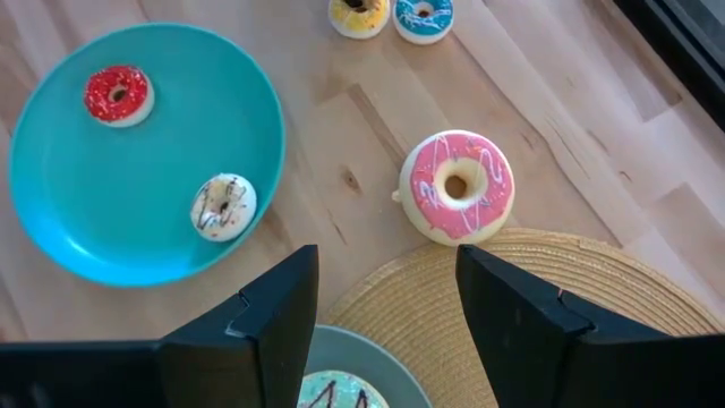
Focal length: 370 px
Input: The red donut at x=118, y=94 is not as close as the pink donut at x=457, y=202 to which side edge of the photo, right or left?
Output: right
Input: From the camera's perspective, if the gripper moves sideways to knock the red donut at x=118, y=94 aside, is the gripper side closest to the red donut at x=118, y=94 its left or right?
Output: left
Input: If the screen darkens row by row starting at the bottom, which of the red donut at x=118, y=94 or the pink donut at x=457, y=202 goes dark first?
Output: the pink donut
